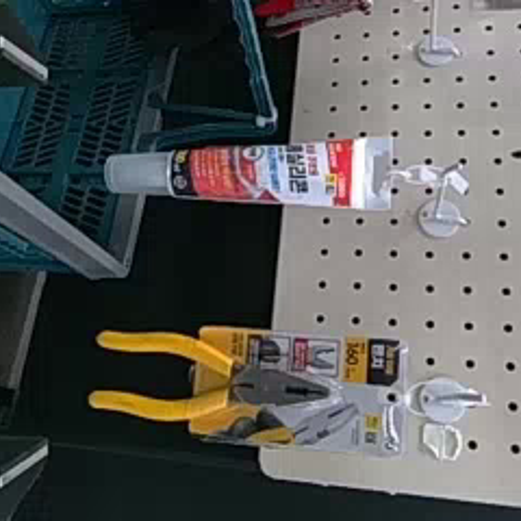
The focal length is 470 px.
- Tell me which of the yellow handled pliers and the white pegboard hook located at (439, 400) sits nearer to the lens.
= yellow handled pliers
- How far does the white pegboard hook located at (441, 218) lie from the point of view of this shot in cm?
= 39.4
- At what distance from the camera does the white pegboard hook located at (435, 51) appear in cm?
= 45.0
